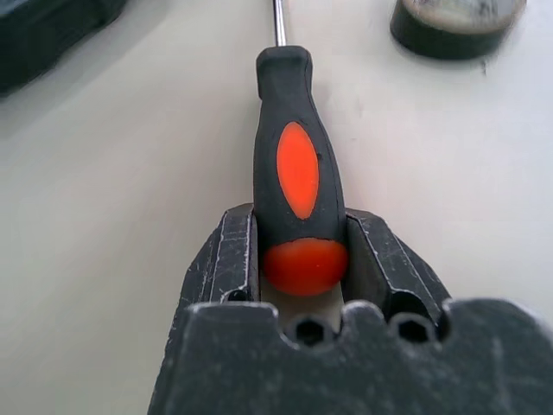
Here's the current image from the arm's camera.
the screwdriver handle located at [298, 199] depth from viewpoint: 3 inches
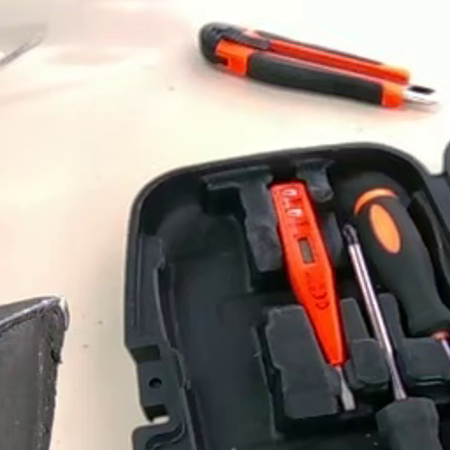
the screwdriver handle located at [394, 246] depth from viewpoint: 12 inches
